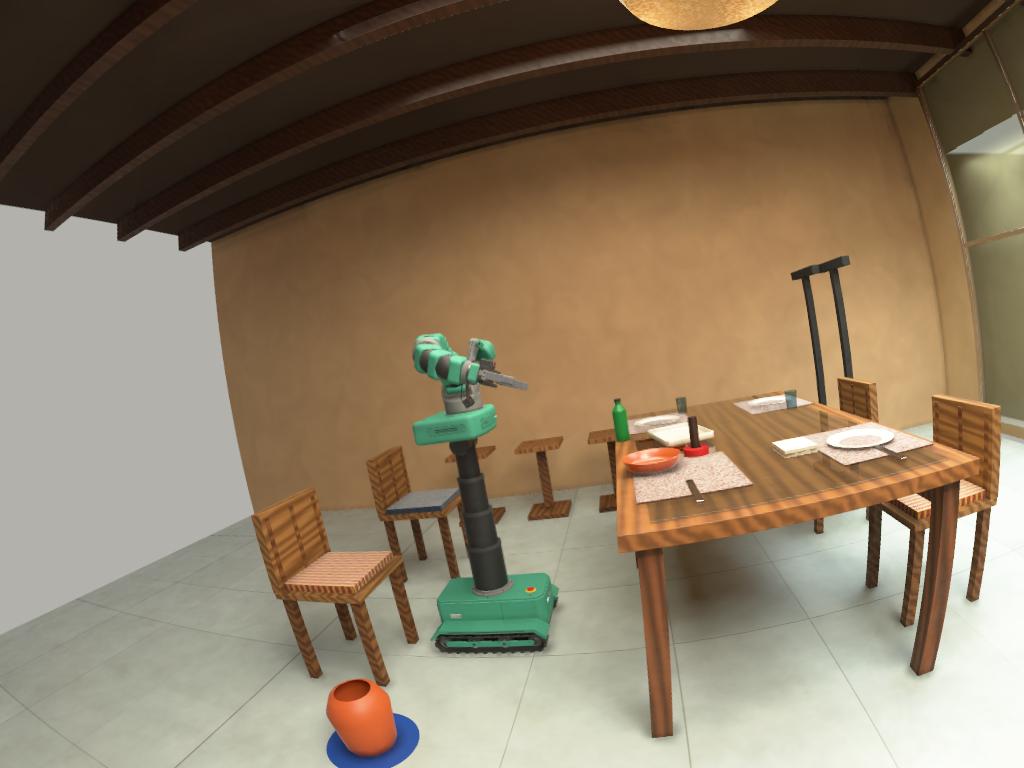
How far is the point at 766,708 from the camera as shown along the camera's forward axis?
1261 millimetres

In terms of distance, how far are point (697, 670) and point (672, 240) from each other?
352.3cm

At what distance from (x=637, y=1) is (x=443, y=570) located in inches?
125.26

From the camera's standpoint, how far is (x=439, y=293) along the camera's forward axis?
14.998 ft

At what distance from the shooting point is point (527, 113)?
11.906 feet

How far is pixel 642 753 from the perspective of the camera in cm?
122.5

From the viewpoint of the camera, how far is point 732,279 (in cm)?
403.7

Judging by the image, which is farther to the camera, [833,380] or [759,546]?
[833,380]

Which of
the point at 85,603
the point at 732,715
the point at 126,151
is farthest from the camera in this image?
the point at 85,603

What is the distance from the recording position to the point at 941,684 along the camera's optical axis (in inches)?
39.06

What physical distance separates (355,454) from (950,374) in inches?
239.38

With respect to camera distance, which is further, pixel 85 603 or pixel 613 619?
pixel 85 603

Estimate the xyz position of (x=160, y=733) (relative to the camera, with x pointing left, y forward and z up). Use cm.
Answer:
(148.1, 136.1, -147.3)

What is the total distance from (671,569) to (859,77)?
4.280 meters

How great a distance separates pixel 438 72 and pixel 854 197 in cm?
382.8

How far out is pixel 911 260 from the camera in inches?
142.85

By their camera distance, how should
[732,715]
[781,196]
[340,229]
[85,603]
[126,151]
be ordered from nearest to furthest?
[732,715], [126,151], [85,603], [781,196], [340,229]

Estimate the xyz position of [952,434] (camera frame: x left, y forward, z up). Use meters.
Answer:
(-1.839, 1.504, -0.211)

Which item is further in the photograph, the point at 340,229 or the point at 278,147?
the point at 340,229

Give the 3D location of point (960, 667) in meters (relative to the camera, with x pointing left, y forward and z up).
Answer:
(-1.537, 1.011, -0.971)

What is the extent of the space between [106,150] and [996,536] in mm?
6009

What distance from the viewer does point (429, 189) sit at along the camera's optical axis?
14.786ft

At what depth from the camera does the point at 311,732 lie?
4.886 ft
